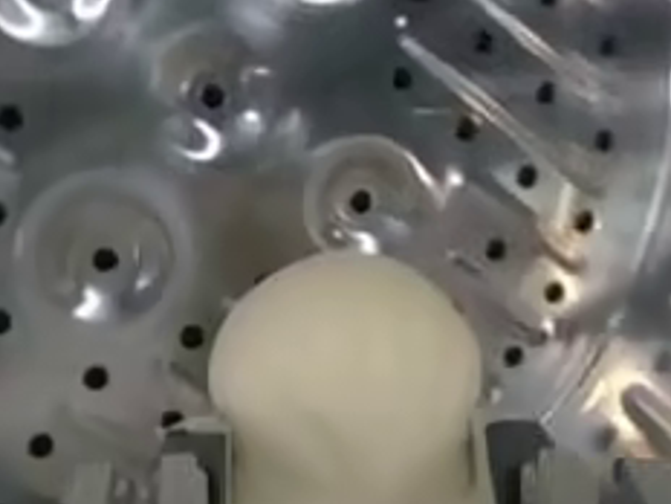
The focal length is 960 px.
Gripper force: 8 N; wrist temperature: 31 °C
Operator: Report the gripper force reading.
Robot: 8 N
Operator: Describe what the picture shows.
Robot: A pale, rounded, bun-like object sits between two gray gripper fingers in front of a shiny surface dotted with small dark holes.
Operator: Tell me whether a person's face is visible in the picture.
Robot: No, there is no face visible in the picture.
Operator: is the camera less than 9 in away from the spot at pixel 579,131
Robot: No.
Operator: How far does the spot at pixel 41,366 lie from the point of view of this shot? Tell me briefly.
Robot: The spot at pixel 41,366 sits 9.9 in from the camera.
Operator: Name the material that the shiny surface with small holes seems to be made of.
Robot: Shiny metal
